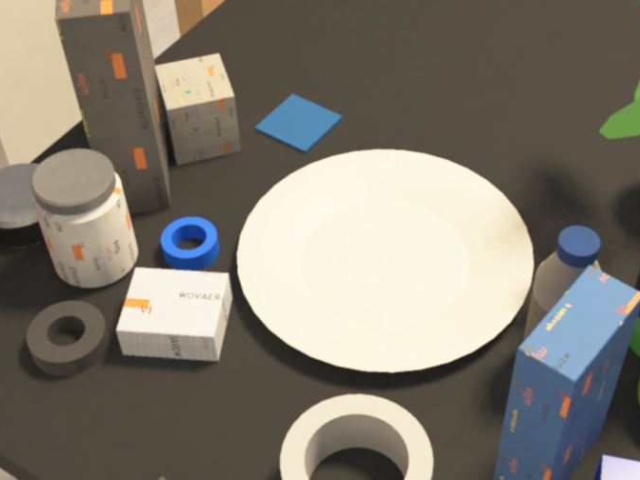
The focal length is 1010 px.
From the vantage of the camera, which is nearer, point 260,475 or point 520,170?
point 260,475

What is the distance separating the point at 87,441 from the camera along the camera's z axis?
0.802 metres

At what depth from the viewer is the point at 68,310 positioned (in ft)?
2.845

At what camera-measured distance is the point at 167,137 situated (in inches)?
40.97

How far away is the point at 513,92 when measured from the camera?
1.070m

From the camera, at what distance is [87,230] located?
848 millimetres

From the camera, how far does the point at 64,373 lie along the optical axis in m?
0.843

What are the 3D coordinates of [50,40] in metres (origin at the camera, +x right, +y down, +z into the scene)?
(-0.527, -0.390, 1.988)

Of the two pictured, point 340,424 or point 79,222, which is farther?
point 79,222

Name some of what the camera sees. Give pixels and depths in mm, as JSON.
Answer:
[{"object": "jar", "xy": [84, 217], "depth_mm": 841}, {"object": "box", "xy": [567, 379], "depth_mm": 618}]

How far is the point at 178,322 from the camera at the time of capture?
834 mm

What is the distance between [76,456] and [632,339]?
46.1 cm

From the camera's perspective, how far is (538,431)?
0.675 m

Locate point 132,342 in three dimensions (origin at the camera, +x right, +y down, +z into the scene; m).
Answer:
(-0.155, 0.085, 0.841)

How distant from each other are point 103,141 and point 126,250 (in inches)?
3.86

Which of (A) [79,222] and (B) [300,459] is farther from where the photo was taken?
(A) [79,222]

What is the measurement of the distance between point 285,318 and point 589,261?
0.872 feet

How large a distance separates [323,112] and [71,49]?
0.309 m
